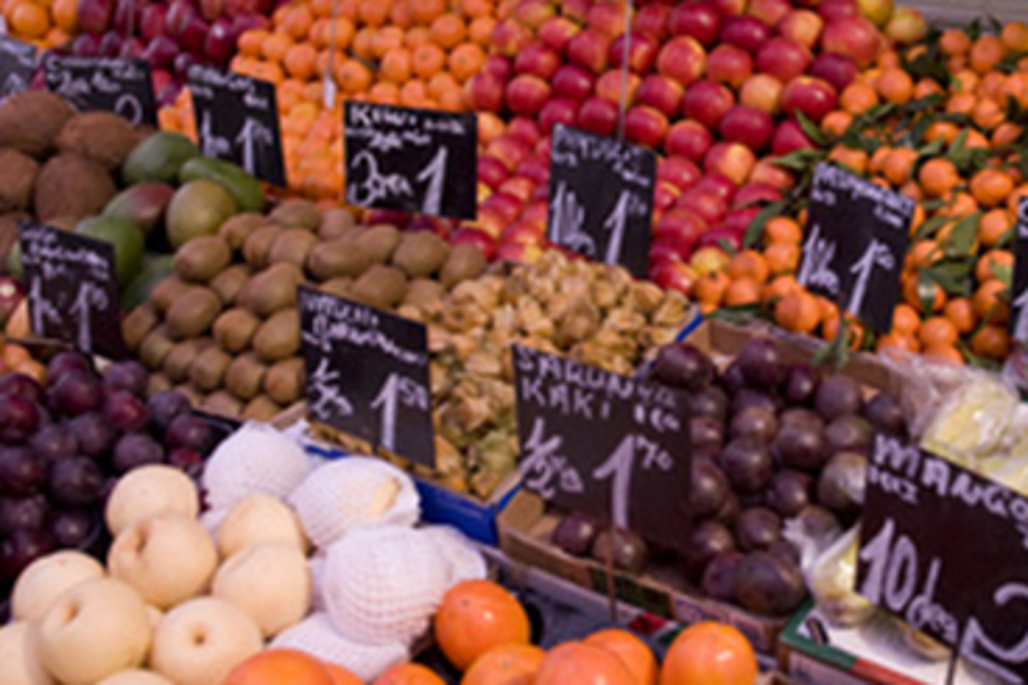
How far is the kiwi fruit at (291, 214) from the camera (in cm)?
255.5
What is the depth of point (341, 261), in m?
2.37
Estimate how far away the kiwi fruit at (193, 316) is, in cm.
229.9
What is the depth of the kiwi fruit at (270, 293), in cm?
229.5
